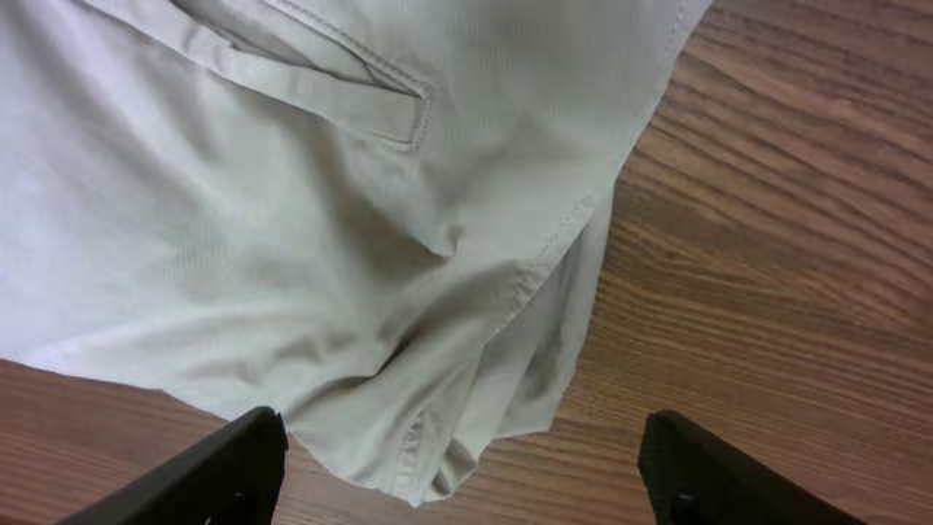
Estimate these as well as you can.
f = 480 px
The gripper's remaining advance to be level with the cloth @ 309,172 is 9.4 cm.
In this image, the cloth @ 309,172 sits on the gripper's left.
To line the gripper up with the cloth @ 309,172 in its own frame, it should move 5.5 cm to the left and 3.0 cm up.
